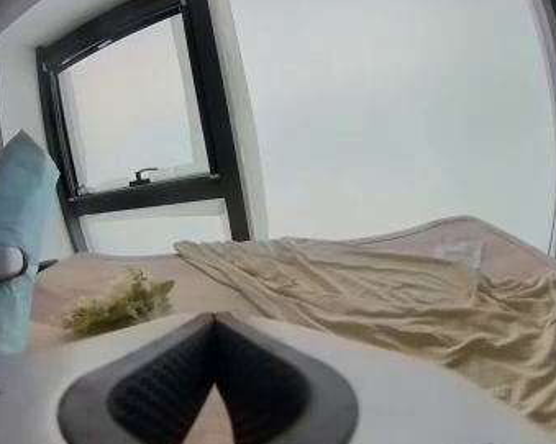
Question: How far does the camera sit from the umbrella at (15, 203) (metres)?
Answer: About 0.135 m.

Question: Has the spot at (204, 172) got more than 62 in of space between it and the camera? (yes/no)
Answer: No.

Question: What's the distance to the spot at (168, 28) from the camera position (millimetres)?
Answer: About 796 mm.

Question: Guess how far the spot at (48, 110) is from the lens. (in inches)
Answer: About 31.8 in.

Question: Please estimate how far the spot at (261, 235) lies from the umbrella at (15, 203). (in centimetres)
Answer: About 94.6 cm.

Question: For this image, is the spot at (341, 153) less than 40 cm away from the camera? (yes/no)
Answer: No.

